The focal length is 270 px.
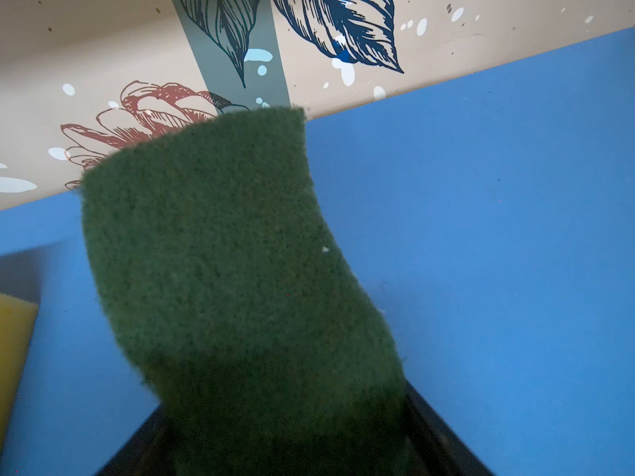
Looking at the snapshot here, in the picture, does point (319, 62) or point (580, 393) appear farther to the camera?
point (319, 62)

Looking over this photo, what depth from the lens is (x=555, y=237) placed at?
12.6 cm

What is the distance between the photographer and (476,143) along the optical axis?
149 millimetres

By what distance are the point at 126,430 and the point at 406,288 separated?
124 mm

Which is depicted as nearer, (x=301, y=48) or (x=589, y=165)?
(x=589, y=165)

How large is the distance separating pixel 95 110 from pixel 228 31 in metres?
0.162

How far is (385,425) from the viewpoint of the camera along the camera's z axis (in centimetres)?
7.5

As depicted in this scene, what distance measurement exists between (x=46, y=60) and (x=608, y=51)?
0.419m

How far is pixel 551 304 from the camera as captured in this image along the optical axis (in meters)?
0.114

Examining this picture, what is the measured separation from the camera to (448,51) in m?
0.330

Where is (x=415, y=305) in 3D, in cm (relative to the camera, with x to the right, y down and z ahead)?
(3.9, 2.6, 11.5)

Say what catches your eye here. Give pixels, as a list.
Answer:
- dark-green scourer (233, 268)

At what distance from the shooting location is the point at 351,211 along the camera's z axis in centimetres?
13.5

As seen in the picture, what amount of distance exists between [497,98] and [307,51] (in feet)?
0.653

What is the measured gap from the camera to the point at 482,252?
0.124 meters

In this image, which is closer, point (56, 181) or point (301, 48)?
point (301, 48)

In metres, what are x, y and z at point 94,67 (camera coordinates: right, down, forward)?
(-0.213, -0.152, 0.230)

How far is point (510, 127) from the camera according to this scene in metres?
0.152
